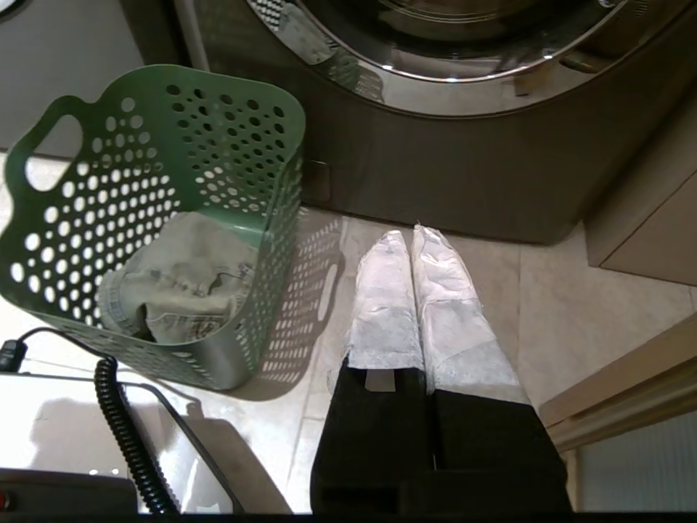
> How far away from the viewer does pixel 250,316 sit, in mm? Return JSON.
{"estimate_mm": 575}
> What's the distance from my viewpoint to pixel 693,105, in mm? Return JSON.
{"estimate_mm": 595}
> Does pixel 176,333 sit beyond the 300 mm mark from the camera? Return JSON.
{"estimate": true}
